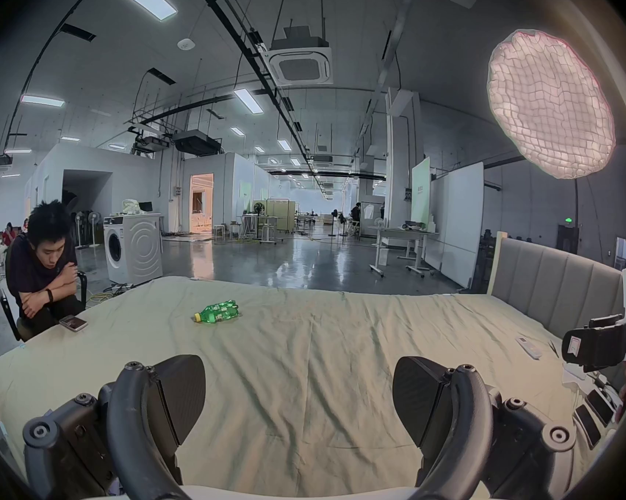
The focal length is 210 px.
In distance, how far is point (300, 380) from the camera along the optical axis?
1.346 ft

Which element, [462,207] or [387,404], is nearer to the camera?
[387,404]

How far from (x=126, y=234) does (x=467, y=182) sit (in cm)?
442.9

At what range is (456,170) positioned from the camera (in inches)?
108.06

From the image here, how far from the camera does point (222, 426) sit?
0.257 meters

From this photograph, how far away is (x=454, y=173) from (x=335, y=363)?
11.911 ft

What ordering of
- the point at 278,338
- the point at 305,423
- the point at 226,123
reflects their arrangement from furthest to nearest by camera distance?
the point at 226,123
the point at 278,338
the point at 305,423

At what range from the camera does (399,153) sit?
5360 mm

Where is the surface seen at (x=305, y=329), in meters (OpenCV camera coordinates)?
(-0.021, 0.255, 0.642)

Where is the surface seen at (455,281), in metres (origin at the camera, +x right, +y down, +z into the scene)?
(2.212, 0.455, 2.746)

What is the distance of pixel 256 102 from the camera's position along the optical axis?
3.869m

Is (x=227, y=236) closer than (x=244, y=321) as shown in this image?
No

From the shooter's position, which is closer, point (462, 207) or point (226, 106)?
point (462, 207)

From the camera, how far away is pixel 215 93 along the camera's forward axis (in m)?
4.193

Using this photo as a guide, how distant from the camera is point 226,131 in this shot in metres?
6.324

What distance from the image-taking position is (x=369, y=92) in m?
5.104

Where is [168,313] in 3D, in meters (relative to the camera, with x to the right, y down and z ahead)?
(-0.533, 0.232, 0.630)

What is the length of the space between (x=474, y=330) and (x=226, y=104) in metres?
7.623

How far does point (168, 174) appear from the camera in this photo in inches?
228.28

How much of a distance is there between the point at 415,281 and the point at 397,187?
11.665ft

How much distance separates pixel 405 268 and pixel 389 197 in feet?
9.156

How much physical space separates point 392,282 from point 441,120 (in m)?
6.353

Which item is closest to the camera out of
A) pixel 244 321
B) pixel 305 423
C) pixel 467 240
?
pixel 305 423
